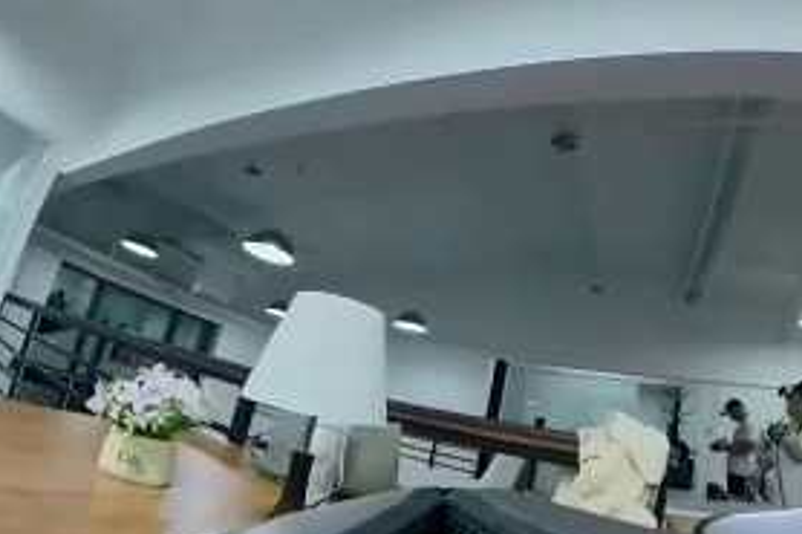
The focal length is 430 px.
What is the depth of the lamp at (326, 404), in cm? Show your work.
Physical size ≈ 17.3 cm
Endpoints: (255, 404), (385, 404)
Size in pixels = 385 - 255 = 130 px
Distance from the camera = focal length · physical size / size in pixels = 430 · 17.3 / 130 = 57.2 cm
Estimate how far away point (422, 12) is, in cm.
182.2
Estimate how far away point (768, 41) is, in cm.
109.8
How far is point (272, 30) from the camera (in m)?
2.368
